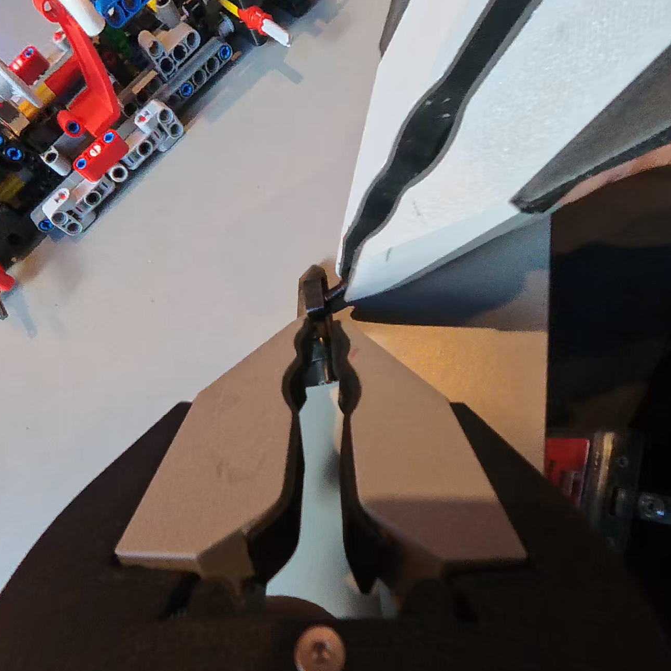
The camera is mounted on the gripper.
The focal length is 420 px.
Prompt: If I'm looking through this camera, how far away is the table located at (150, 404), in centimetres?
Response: Approximately 16.3 centimetres.

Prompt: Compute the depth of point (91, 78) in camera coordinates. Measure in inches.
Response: Approximately 7.1 inches.

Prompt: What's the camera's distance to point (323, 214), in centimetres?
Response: Approximately 17.2 centimetres.

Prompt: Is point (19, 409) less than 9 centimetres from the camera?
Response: No.

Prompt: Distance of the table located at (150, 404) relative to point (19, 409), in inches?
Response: Approximately 2.5 inches.

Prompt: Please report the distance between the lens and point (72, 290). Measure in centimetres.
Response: Approximately 18.8 centimetres.

